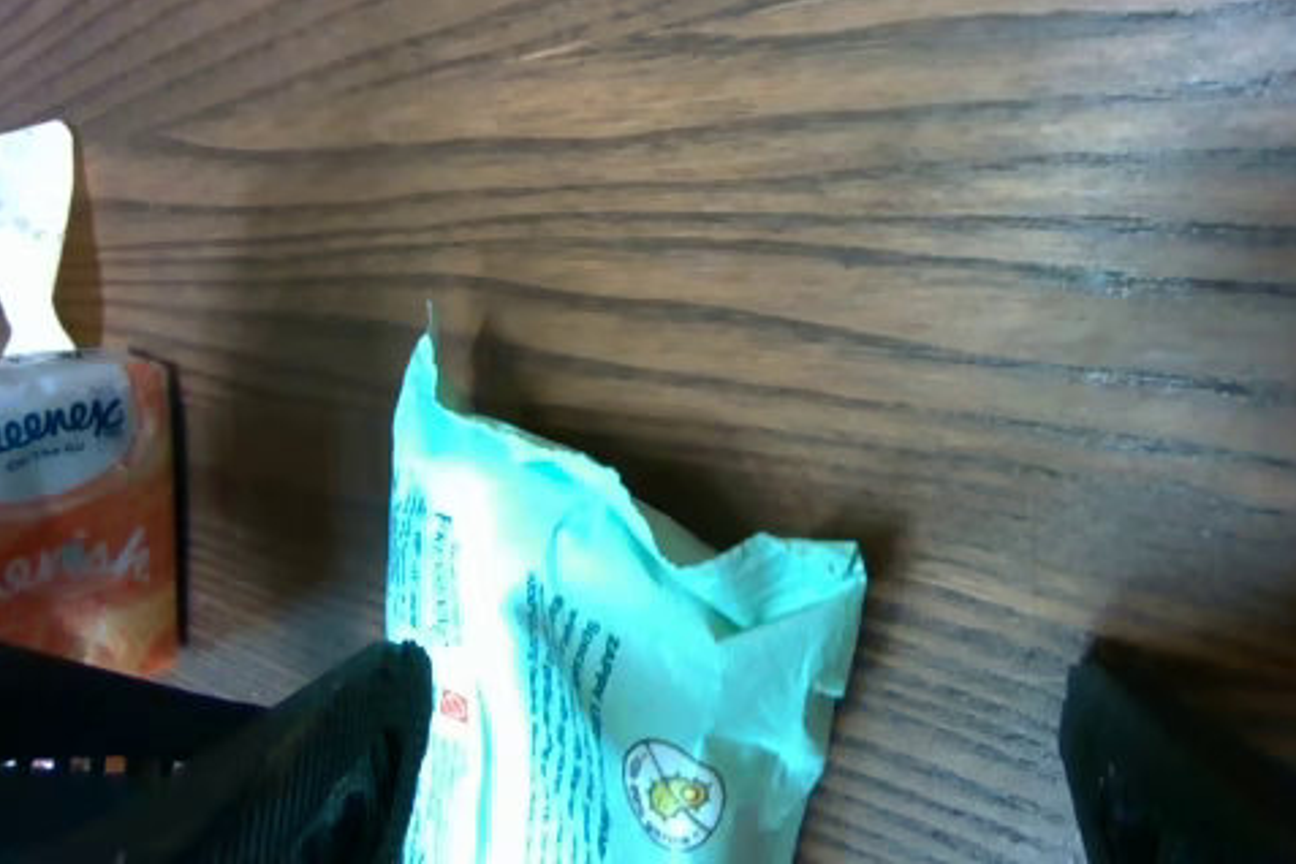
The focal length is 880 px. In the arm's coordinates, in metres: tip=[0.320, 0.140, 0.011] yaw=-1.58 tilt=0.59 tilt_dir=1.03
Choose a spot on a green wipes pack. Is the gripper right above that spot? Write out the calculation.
Green wipes pack: at (639, 656)
Where the gripper would land: (787, 661)
Error right in the image ~ -0.018 m
Error up in the image ~ -0.001 m
Image right, in the arm's axes = (cos(yaw), sin(yaw)) = (cos(-1.58), sin(-1.58)) = (-0.009, -1.000)
Image up, in the arm's axes = (-sin(yaw), cos(yaw)) = (1.000, -0.009)
Move = error right * image right + error up * image up = -0.018 * (-0.009, -1.000) + (-0.001) * (1.000, -0.009) = (-0.001, 0.018) m
Target = tip + move = (0.320, 0.140) + (-0.001, 0.018) = (0.319, 0.158) m
Length of the move = sqrt((-0.001)**2 + 0.018**2) = 0.018 m
Lined up (within 0.02 m)? 0.018 < 0.02, so yes
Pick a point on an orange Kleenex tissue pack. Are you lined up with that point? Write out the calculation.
Orange Kleenex tissue pack: at (36, 509)
Where the gripper would land: (787, 661)
Error right in the image ~ -0.166 m
Error up in the image ~ -0.005 m (measured parallel to the ground, though from here the point appears above the landing spot)
Image right, in the arm's axes = (cos(yaw), sin(yaw)) = (cos(-1.58), sin(-1.58)) = (-0.009, -1.000)
Image up, in the arm's axes = (-sin(yaw), cos(yaw)) = (1.000, -0.009)
Move = error right * image right + error up * image up = -0.166 * (-0.009, -1.000) + (-0.005) * (1.000, -0.009) = (-0.004, 0.166) m
Target = tip + move = (0.320, 0.140) + (-0.004, 0.166) = (0.316, 0.306) m
Length of the move = sqrt((-0.004)**2 + 0.166**2) = 0.166 m
Lined up (within 0.02 m)? 0.166 >= 0.02, so no
